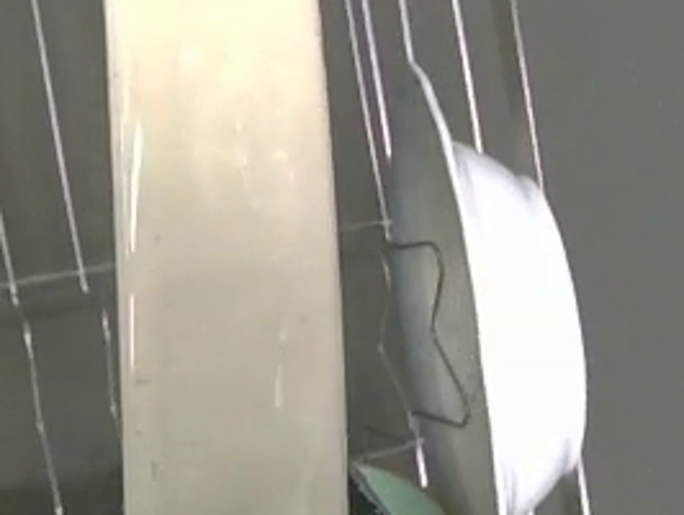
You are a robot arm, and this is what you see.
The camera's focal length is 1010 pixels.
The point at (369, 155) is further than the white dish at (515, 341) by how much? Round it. 8 inches.
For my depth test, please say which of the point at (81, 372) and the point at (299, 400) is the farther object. The point at (81, 372).
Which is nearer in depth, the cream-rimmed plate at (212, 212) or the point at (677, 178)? The cream-rimmed plate at (212, 212).
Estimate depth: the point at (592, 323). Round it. 23 inches.
